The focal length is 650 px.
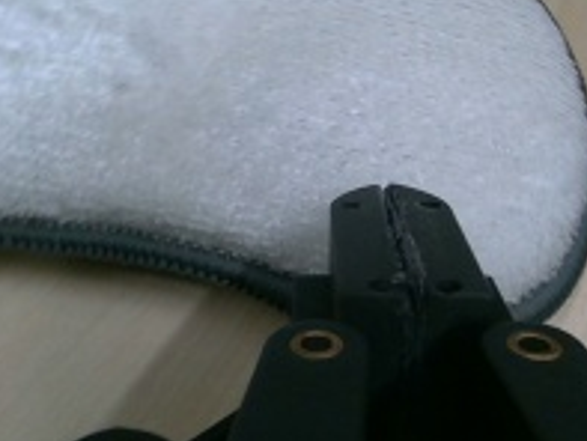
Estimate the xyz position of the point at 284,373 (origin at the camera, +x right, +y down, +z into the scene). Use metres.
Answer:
(-0.001, 0.015, 0.066)

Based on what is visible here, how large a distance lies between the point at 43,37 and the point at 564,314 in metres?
0.12

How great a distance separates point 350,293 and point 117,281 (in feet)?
0.20

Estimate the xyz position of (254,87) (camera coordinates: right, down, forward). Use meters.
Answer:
(-0.008, -0.027, 0.132)

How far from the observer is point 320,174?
0.367ft

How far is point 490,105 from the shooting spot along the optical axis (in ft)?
0.46

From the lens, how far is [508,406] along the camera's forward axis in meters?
0.06

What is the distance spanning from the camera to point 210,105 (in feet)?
0.42

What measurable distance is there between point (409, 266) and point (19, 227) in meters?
0.07

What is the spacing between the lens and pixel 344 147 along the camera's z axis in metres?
0.12

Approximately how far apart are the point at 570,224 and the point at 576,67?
0.150 feet

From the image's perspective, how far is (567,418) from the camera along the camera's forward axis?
2.30 inches

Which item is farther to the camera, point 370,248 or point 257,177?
point 257,177

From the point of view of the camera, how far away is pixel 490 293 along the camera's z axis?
0.08 metres

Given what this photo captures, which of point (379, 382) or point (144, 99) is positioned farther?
point (144, 99)

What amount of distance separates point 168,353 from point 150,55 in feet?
0.19

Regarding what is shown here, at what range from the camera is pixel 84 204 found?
120 millimetres

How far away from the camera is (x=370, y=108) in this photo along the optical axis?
12.5 cm

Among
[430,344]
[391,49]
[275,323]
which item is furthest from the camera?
[391,49]

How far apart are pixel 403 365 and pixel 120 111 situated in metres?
0.08

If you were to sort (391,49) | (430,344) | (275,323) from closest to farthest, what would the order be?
(430,344) < (275,323) < (391,49)

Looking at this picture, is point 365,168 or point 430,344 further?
point 365,168

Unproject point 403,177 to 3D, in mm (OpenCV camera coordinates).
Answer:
(20, -8, 116)
